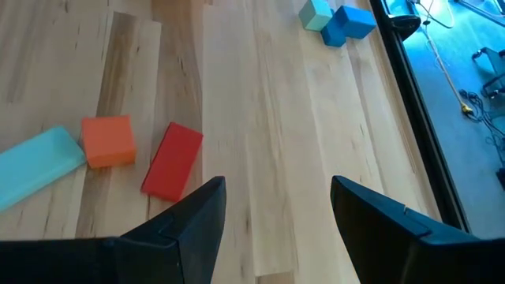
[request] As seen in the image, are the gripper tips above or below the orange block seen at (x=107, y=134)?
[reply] Below
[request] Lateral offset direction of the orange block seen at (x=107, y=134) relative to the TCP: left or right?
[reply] Left
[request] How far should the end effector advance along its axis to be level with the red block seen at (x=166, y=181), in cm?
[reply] Around 7.9cm
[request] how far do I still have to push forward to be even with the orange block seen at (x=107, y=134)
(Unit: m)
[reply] Around 0.074m
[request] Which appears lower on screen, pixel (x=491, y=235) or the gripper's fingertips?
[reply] Pixel (x=491, y=235)
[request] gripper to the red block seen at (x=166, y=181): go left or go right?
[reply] Left
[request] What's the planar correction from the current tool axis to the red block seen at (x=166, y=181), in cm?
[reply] Left by 8.1cm, down by 4.1cm
